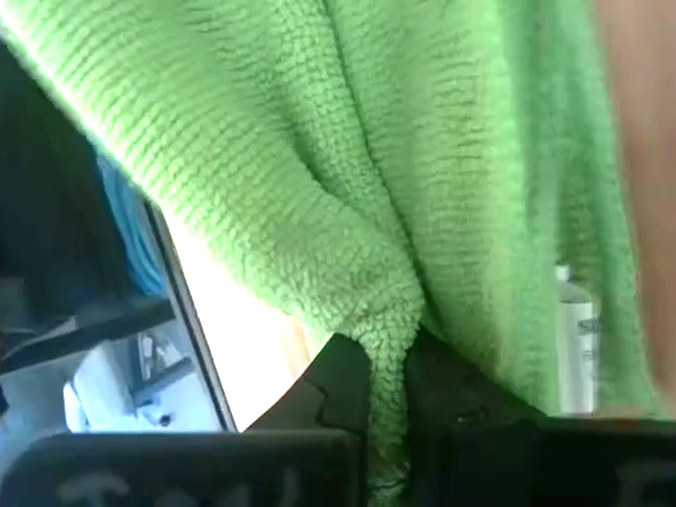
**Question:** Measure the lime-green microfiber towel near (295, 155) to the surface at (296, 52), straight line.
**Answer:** 2.2 centimetres

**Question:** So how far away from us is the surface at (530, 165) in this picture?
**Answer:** 8.7 centimetres

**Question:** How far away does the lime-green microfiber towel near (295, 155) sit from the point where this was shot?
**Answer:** 9.9 centimetres

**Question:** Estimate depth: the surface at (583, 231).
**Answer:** 8.9 centimetres

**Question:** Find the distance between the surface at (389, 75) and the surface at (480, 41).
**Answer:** 2.0 centimetres

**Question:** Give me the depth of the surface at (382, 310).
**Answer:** 9.2 centimetres

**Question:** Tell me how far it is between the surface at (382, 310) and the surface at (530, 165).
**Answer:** 3.9 centimetres

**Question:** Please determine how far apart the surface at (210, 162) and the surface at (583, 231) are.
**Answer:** 7.5 centimetres

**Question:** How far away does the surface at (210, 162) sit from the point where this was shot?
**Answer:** 9.3 centimetres

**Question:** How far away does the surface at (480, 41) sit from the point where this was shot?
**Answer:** 8.5 centimetres

